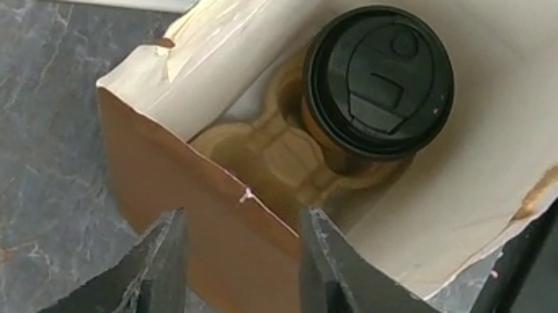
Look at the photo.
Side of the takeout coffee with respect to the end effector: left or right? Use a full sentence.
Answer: With the gripper as reference, the takeout coffee sits to the right.
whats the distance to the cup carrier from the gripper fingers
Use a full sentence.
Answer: The cup carrier sits 27 cm from the gripper's fingertips.
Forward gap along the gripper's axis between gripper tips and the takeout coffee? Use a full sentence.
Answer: Moving straight along its axis, the tool tip reaches the level of the takeout coffee after 17 cm.
